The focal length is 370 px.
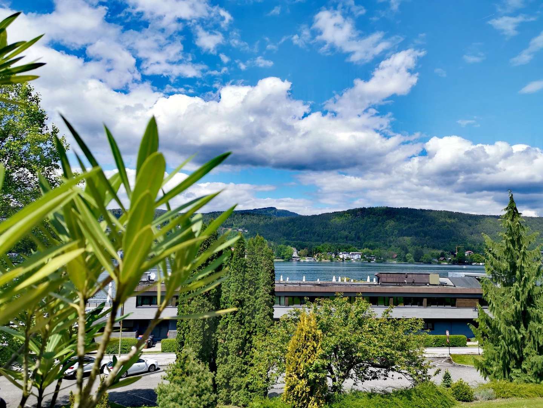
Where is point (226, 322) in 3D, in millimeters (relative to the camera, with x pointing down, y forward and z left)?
(6356, 19672, 2402)

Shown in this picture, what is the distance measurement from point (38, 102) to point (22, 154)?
2.78 m

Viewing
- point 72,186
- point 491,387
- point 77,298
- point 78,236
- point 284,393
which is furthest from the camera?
point 491,387

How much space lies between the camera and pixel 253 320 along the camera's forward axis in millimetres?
20141

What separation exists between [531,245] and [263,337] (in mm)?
16977

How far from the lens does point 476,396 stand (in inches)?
717

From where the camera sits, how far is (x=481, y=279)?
22219 millimetres

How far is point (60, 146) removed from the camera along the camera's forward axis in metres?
1.61

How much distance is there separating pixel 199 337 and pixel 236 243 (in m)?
5.66

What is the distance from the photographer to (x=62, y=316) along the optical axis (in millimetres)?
1914

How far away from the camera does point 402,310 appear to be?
3450 cm

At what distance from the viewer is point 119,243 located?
1522 millimetres

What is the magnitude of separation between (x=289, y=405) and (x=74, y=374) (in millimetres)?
16130

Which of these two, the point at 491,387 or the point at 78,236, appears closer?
the point at 78,236

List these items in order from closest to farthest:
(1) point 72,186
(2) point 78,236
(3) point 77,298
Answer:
(1) point 72,186
(2) point 78,236
(3) point 77,298

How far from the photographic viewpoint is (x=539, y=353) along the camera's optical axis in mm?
19906

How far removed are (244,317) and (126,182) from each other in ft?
64.6

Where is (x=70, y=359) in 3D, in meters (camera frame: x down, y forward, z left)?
(1.05, 2.47, 1.36)

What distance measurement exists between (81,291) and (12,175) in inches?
628

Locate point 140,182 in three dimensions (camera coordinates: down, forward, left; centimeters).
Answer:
(-7, 127, 45)

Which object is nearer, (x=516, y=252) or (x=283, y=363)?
(x=283, y=363)

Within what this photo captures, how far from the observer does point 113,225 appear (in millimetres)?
1596

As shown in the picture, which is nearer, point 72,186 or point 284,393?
point 72,186
